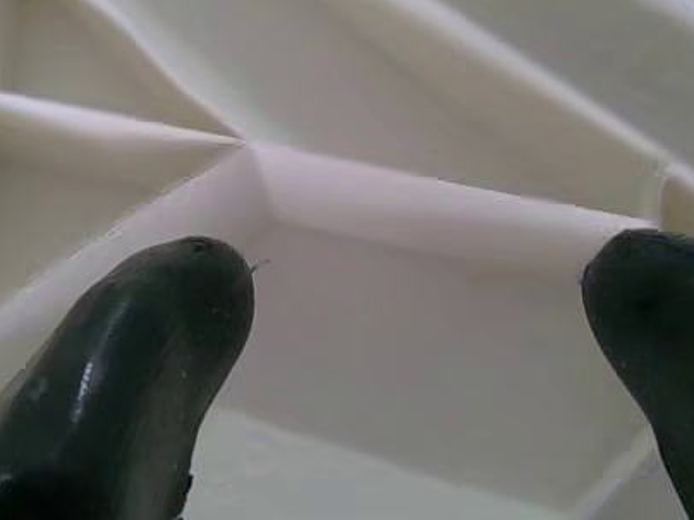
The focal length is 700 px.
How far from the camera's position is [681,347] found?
0.08 metres

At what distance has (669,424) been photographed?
83mm

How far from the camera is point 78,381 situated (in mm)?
63

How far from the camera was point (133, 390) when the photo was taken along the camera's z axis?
6.5 cm

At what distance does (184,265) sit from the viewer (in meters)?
0.09

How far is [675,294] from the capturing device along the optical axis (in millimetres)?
79

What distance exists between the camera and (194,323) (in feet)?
0.27
